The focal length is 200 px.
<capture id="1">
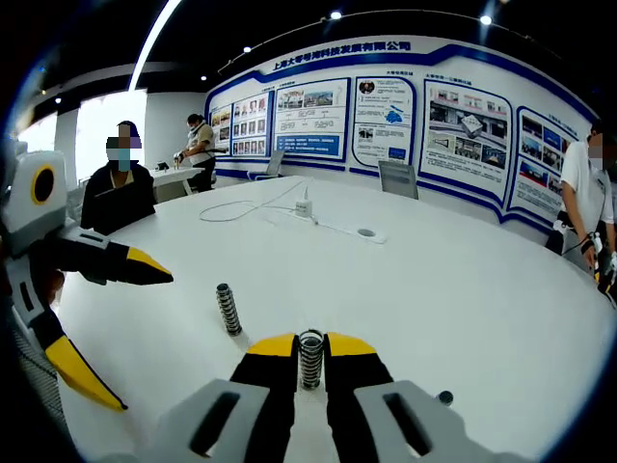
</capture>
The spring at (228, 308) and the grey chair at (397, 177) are 146.9 centimeters apart.
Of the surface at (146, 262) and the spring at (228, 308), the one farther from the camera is the spring at (228, 308).
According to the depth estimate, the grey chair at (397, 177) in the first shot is 134.8 centimeters from the camera.
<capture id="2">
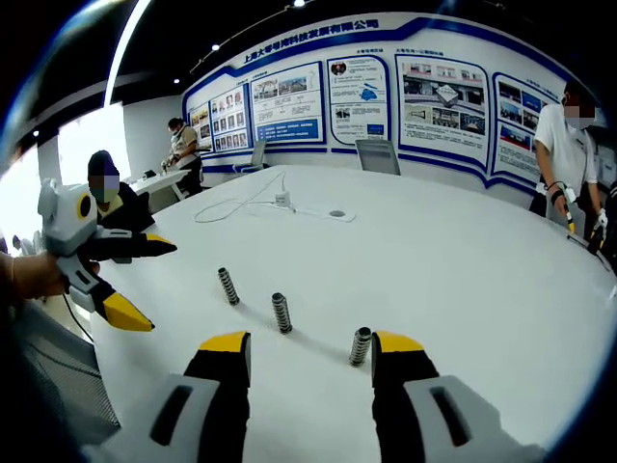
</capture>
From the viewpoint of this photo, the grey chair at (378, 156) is 139.4 centimeters away.
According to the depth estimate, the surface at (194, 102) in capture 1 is 326.1 centimeters from the camera.
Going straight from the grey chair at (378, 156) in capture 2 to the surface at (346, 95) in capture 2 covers 100.5 centimeters.
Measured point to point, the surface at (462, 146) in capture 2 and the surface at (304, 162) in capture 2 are 190.4 centimeters apart.
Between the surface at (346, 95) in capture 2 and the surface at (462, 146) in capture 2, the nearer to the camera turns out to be the surface at (462, 146) in capture 2.
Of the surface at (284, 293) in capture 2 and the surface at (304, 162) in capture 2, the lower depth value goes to the surface at (284, 293) in capture 2.
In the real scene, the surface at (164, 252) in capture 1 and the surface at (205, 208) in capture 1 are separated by 27.2 centimeters, point to point.
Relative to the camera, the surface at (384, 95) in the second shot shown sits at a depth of 158.1 centimeters.
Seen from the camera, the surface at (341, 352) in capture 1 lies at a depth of 8.3 centimeters.
